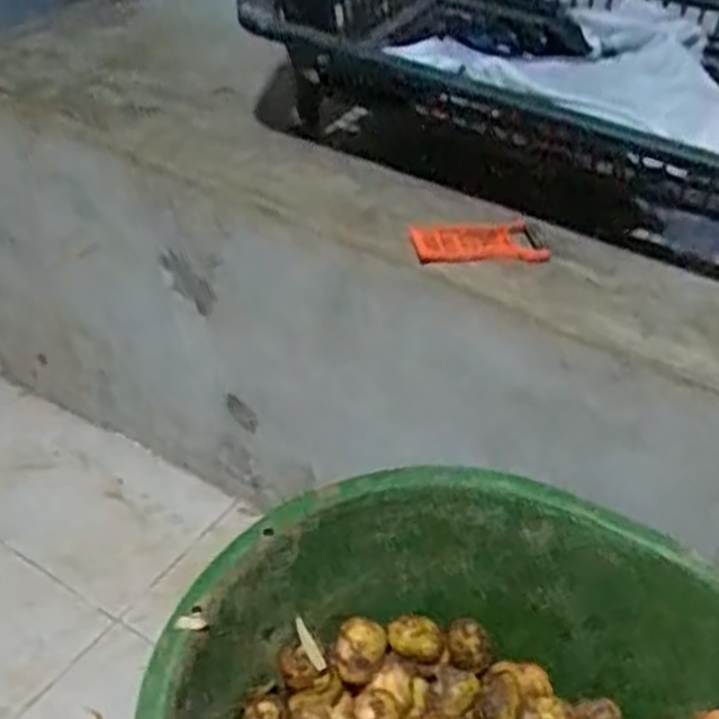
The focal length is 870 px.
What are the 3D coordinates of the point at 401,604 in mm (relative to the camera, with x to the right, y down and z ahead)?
(45, 261, 893)

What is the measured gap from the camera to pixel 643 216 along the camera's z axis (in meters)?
0.887

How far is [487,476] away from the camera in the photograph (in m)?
0.841

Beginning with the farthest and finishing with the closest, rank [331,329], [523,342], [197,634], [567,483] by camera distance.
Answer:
[331,329], [567,483], [523,342], [197,634]

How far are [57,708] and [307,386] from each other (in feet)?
1.551

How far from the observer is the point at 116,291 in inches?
44.39

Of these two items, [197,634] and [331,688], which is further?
[331,688]

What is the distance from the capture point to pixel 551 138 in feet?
2.910

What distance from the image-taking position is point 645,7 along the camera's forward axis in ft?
3.539

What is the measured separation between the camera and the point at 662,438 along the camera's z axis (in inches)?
30.96

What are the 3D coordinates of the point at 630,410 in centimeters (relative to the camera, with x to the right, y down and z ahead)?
(24.0, 4.9, 78.6)

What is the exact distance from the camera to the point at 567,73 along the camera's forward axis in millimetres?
966

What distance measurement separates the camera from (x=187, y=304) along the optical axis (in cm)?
106.7

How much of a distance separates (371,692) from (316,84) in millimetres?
663

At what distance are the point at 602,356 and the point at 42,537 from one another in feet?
2.502

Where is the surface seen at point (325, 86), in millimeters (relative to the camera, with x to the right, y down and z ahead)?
(-39, -291, 1026)

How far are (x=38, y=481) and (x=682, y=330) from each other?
86.7cm

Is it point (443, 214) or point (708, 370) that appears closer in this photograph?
point (708, 370)

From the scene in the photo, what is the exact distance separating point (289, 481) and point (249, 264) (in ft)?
0.926

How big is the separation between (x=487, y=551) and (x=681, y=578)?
0.601 ft

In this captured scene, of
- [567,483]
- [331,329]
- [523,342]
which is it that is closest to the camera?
[523,342]

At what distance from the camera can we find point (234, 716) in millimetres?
823

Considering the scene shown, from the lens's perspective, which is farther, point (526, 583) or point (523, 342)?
point (526, 583)
